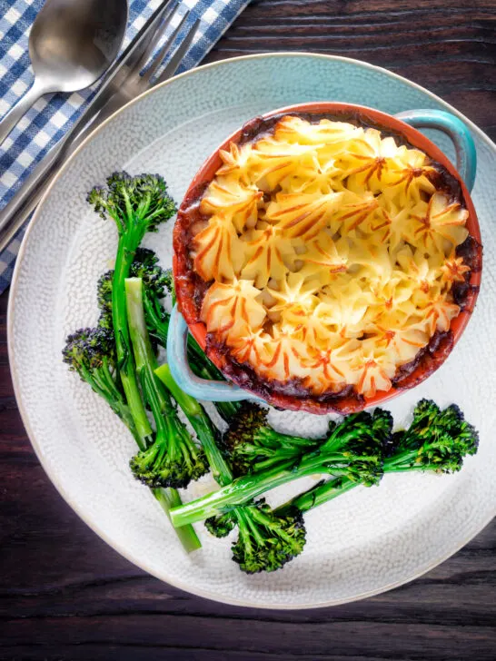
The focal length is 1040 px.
Operator: What's the spatial distance between the broccoli floret @ (131, 227) and the red terracotta baking dish @ (198, 287)?
Robot: 83 millimeters.
Operator: Which one is more distant from the lens: the red terracotta baking dish or the broccoli floret @ (131, 227)?
Robot: The broccoli floret.
Operator: Set the gripper width for the red terracotta baking dish: how wide is it?
Robot: 135 millimeters.
Operator: How long is the broccoli floret @ (131, 227), measured along its longest visible side?
Robot: 133 millimeters.
